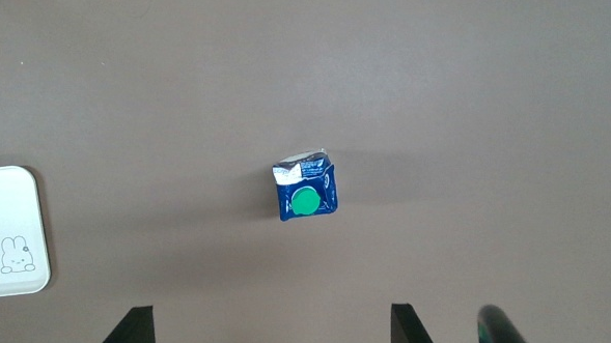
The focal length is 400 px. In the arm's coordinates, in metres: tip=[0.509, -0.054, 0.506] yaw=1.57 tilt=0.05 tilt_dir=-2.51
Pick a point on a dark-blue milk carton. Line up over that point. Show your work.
Dark-blue milk carton: at (304, 174)
Where the gripper would land: (295, 196)
Gap right in the picture ≈ 0.011 m
Gap up in the picture ≈ 0.026 m
Picture right, in the arm's axes = (cos(yaw), sin(yaw)) = (cos(1.57), sin(1.57)) = (0.001, 1.000)
Picture up, in the arm's axes = (-sin(yaw), cos(yaw)) = (-1.000, 0.001)
Move = gap right * picture right + gap up * picture up = 0.011 * (0.001, 1.000) + 0.026 * (-1.000, 0.001) = (-0.026, 0.011) m
Goal = tip + move = (0.509, -0.054) + (-0.026, 0.011) = (0.483, -0.043) m
Length of the move = sqrt((-0.026)^2 + 0.011^2) = 0.028 m
Already lined up (within 0.02 m)? 0.028 >= 0.02, so no
